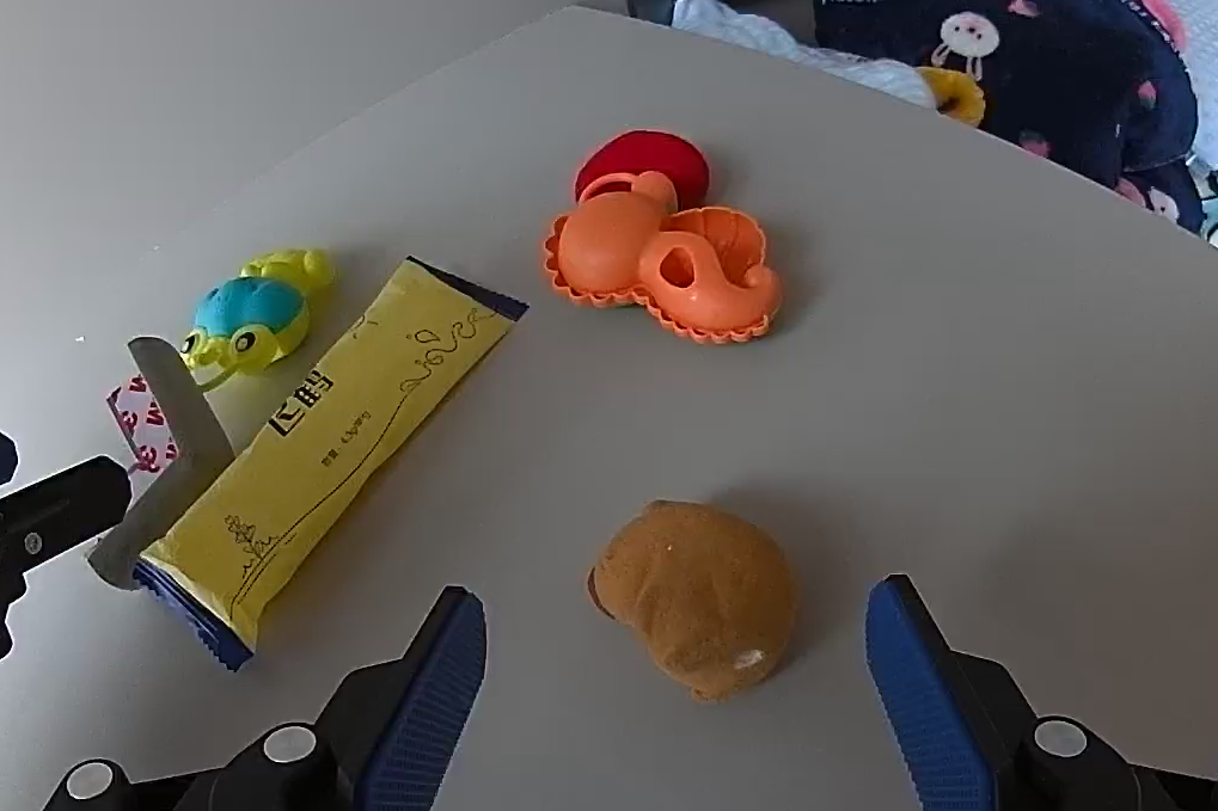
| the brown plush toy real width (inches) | 1.7 |
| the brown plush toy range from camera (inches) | 5.7 |
